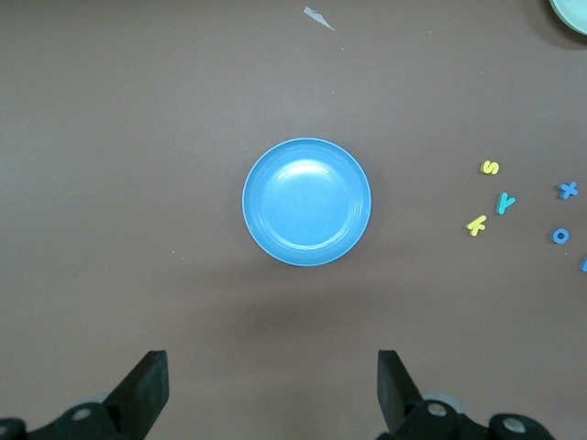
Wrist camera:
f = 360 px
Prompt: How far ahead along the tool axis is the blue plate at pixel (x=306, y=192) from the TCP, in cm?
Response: Something like 40.7 centimetres.

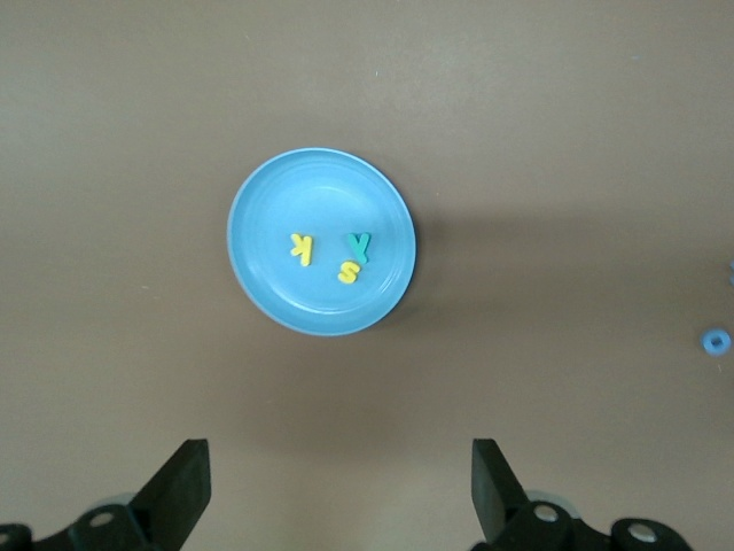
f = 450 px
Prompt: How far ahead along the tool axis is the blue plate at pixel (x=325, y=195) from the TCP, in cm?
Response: Something like 30.6 centimetres.

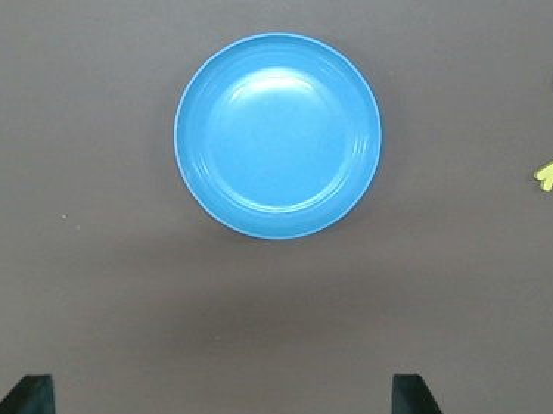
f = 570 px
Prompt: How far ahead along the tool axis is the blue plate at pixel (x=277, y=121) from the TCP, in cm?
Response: Something like 40.7 centimetres.

